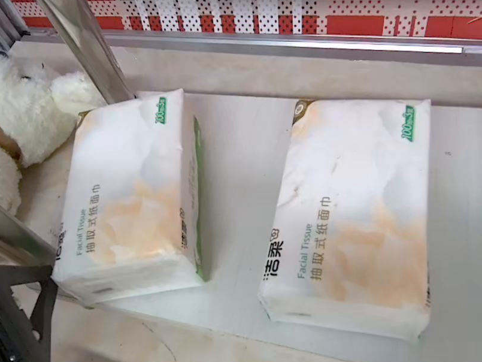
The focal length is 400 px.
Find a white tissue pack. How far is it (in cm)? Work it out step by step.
Pixel: (347, 259)
Opposite edges: (274, 218), (426, 220)
Apparent size = sqrt((426 - 274)^2 + (220 - 218)^2) = 152 px
Real size ≈ 8.4 cm
Distance = focal length * real size / apparent size = 400 * 8.4 / 152 = 22.1 cm
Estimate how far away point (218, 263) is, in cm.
29.8
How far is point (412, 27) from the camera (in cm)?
47.6
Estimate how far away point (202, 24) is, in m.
0.559
